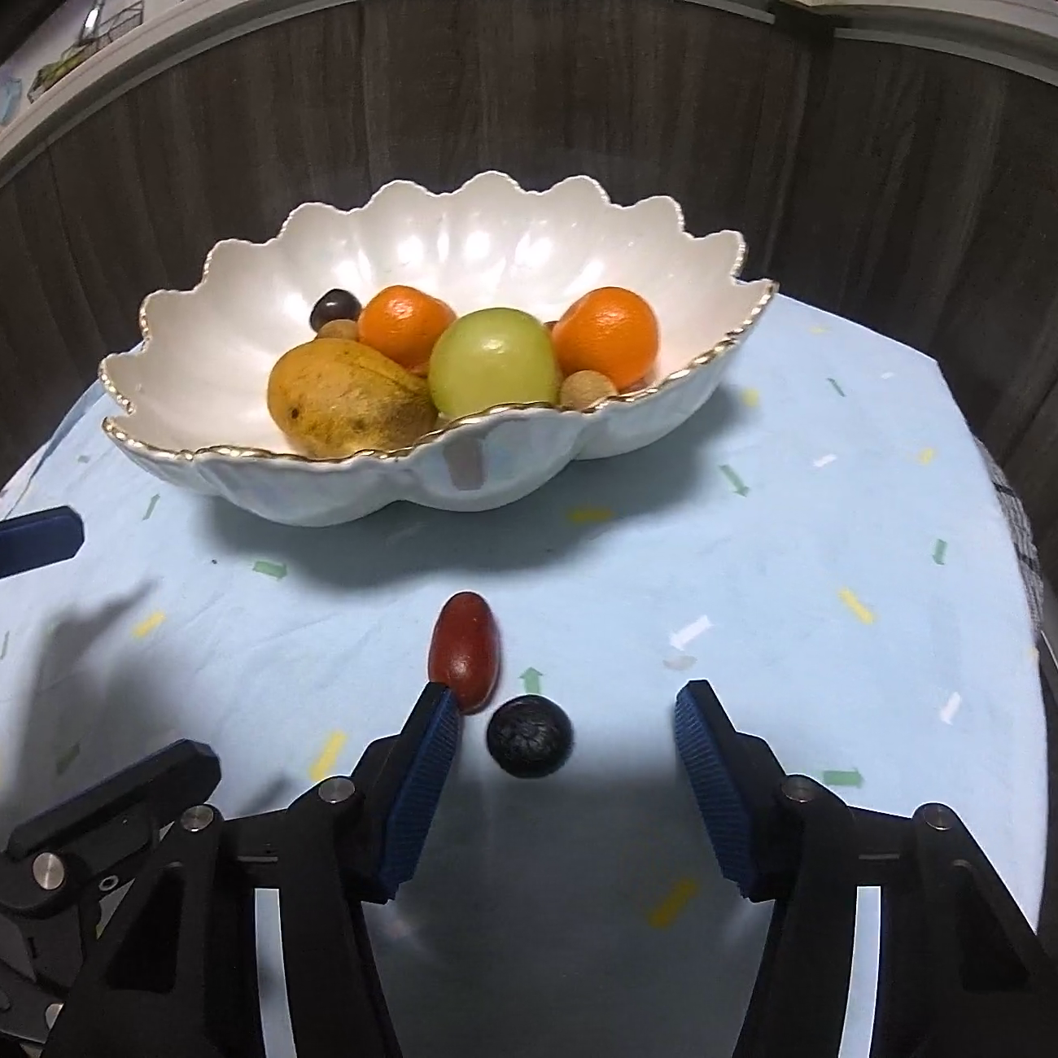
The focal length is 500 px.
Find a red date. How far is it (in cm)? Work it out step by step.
Position in the image: (465, 637)
Edges: (463, 592), (463, 713)
Span in the image = 713 - 592 = 121 px
Real span ≈ 3.3 cm
Depth = focal length · real span / span in the image = 500 · 3.3 / 121 = 13.6 cm
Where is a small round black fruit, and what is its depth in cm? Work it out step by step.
Position in the image: (528, 732)
Edges: (500, 706), (560, 767)
Span in the image = √((560 - 500)² + (767 - 706)²) = 86 px
Real span ≈ 2.1 cm
Depth = focal length · real span / span in the image = 500 · 2.1 / 86 = 12.2 cm
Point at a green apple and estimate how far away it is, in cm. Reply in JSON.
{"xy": [492, 358], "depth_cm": 15.0}
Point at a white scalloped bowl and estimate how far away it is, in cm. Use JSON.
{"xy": [483, 244], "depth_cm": 26.4}
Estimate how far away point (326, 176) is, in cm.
34.1
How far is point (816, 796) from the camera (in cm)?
7.2
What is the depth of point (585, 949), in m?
0.091
